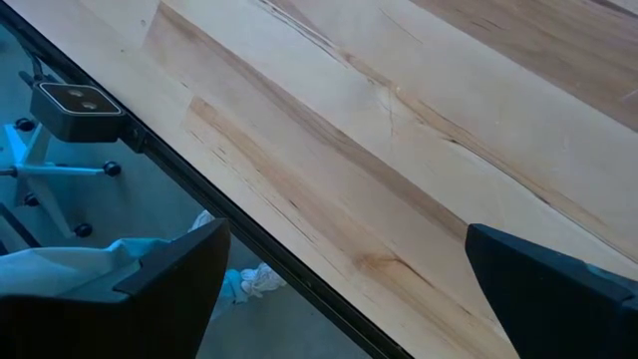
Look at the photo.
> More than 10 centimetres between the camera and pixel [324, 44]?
Yes
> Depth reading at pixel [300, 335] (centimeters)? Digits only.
104.7
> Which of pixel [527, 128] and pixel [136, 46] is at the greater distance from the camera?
pixel [136, 46]
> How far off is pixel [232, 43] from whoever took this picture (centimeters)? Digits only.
24.0
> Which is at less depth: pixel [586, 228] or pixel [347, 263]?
pixel [586, 228]
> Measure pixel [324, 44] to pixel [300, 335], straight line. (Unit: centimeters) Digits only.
102.5
